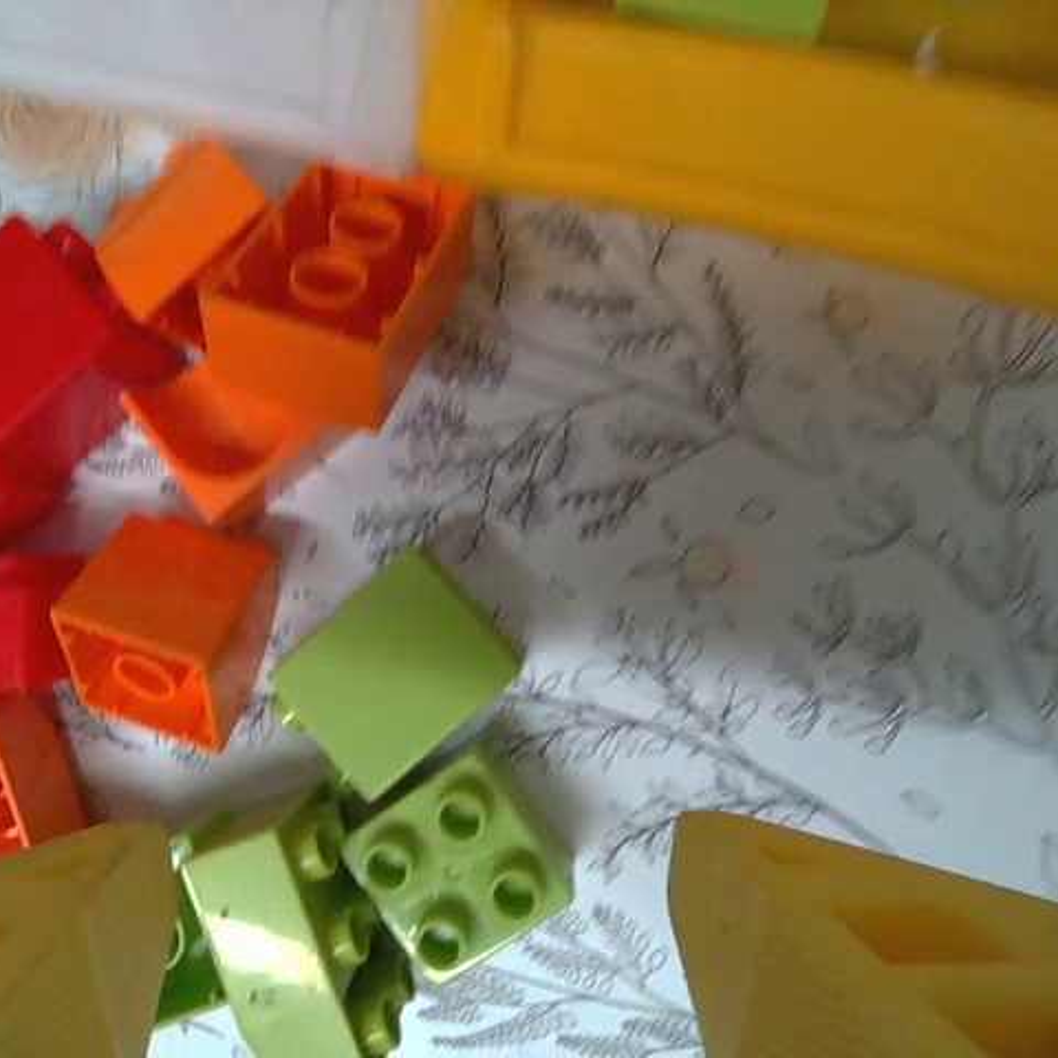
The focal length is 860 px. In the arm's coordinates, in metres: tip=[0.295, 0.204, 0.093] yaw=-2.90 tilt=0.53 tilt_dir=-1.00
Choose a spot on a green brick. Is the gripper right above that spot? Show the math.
Green brick: pixel (408, 660)
Spot straight below the gripper: (485, 739)
Gap right in the picture ≈ -0.013 m
Gap up in the picture ≈ 0.015 m
Picture right, in the arm's axes = (cos(yaw), sin(yaw)) = (cos(-2.90), sin(-2.90)) = (-0.971, -0.239)
Picture up, in the arm's axes = (-sin(yaw), cos(yaw)) = (0.239, -0.971)
Move = gap right × picture right + gap up × picture up = -0.013 × (-0.971, -0.239) + 0.015 × (0.239, -0.971) = (0.016, -0.011) m
Target = tip + move = (0.295, 0.204) + (0.016, -0.011) = (0.311, 0.193) m
Distance to move = √(0.016² + (-0.011)²) = 0.019 m
Lined up (within 0.02 m)? 0.019 < 0.02, so yes
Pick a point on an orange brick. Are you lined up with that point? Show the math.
Orange brick: pixel (164, 622)
Spot straight below the gripper: (485, 739)
Gap right in the picture ≈ -0.055 m
Gap up in the picture ≈ 0.023 m
Picture right, in the arm's axes = (cos(yaw), sin(yaw)) = (cos(-2.90), sin(-2.90)) = (-0.971, -0.239)
Picture up, in the arm's axes = (-sin(yaw), cos(yaw)) = (0.239, -0.971)
Move = gap right × picture right + gap up × picture up = -0.055 × (-0.971, -0.239) + 0.023 × (0.239, -0.971) = (0.059, -0.009) m
Target = tip + move = (0.295, 0.204) + (0.059, -0.009) = (0.354, 0.195) m
Distance to move = √(0.059² + (-0.009)²) = 0.060 m
Lined up (within 0.02 m)? 0.060 ≥ 0.02, so no
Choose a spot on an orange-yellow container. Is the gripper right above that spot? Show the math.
Orange-yellow container: pixel (946, 155)
Spot straight below the gripper: (485, 739)
Gap right in the picture ≈ 0.071 m
Gap up in the picture ≈ 0.089 m
Picture right, in the arm's axes = (cos(yaw), sin(yaw)) = (cos(-2.90), sin(-2.90)) = (-0.971, -0.239)
Picture up, in the arm's axes = (-sin(yaw), cos(yaw)) = (0.239, -0.971)
Move = gap right × picture right + gap up × picture up = 0.071 × (-0.971, -0.239) + 0.089 × (0.239, -0.971) = (-0.048, -0.103) m
Target = tip + move = (0.295, 0.204) + (-0.048, -0.103) = (0.247, 0.101) m
Distance to move = √((-0.048)² + (-0.103)²) = 0.114 m
Lined up (within 0.02 m)? 0.114 ≥ 0.02, so no
